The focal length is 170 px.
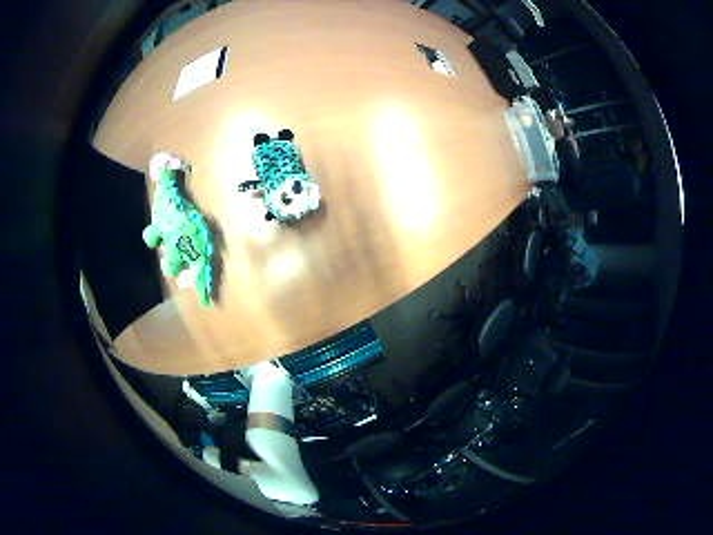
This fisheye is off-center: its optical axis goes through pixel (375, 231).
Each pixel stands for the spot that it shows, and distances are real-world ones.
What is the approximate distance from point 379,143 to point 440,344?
6.331ft

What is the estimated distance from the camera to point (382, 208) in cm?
34.2

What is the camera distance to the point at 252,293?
237mm

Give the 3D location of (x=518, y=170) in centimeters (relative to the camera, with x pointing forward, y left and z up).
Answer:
(66.8, -73.0, 29.8)

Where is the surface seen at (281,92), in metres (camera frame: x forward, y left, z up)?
(0.248, 0.198, 0.279)

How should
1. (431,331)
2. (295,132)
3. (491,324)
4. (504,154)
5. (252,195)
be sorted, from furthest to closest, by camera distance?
(431,331)
(491,324)
(504,154)
(295,132)
(252,195)

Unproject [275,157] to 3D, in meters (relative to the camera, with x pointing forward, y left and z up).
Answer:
(0.202, 0.146, 0.100)

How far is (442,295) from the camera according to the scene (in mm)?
1447

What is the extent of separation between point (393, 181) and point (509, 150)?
2.402ft

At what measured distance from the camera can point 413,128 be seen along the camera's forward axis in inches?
14.93

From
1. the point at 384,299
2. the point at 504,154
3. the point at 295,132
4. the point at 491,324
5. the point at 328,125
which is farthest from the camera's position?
the point at 491,324

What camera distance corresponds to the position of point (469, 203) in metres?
0.463

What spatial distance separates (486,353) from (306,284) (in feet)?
4.906

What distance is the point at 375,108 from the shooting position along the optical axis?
1.101ft

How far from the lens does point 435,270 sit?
404 millimetres

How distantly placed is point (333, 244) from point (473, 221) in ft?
1.381

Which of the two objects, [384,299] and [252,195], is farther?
[384,299]

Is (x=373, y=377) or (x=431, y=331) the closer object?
(x=373, y=377)

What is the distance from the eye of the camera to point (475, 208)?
1.570 feet

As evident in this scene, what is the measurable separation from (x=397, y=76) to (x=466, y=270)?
174.4 cm

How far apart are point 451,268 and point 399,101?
1481mm

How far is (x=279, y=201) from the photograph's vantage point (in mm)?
203
